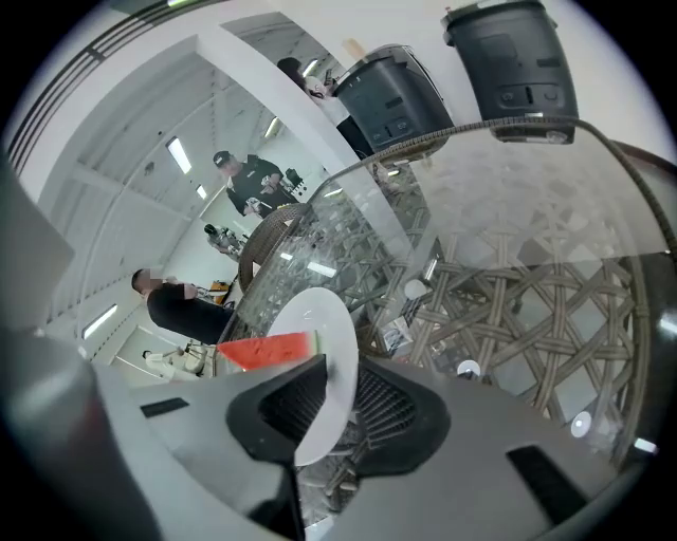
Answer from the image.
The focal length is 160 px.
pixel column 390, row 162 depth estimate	10 inches.
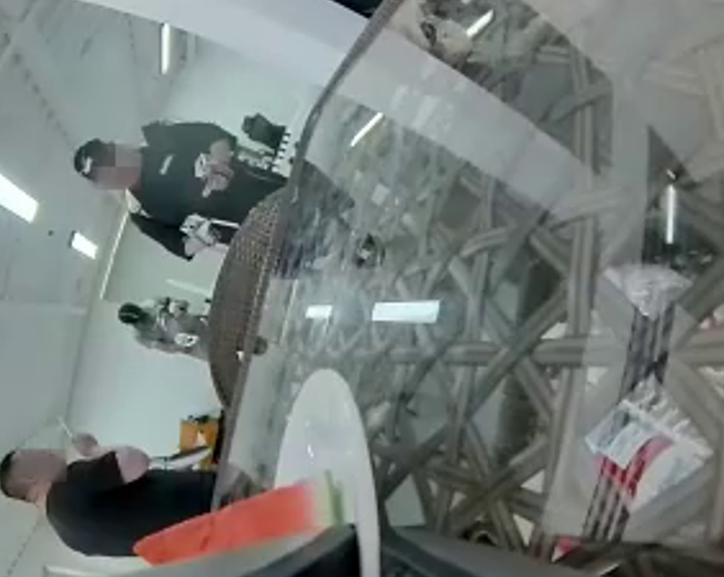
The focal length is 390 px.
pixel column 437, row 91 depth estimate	8 inches.
